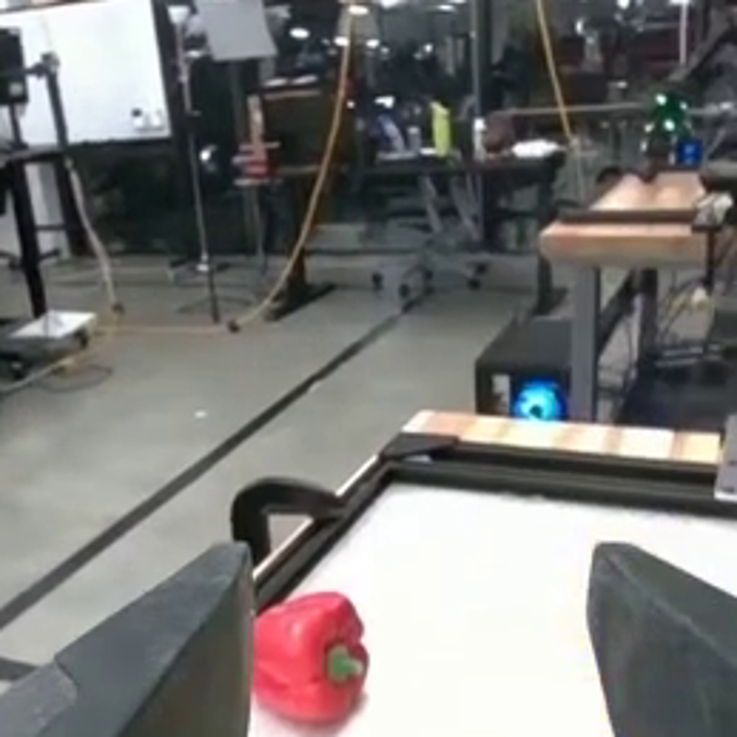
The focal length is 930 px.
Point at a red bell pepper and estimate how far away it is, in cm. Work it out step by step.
Position in the image: (311, 661)
Edges: (311, 596), (311, 721)
Span in the image = 721 − 596 = 125 px
True span ≈ 7.1 cm
Depth = focal length × true span ÷ span in the image = 930 × 7.1 ÷ 125 = 52.8 cm
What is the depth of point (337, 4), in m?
4.176
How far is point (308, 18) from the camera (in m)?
4.184
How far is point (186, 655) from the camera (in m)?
0.076
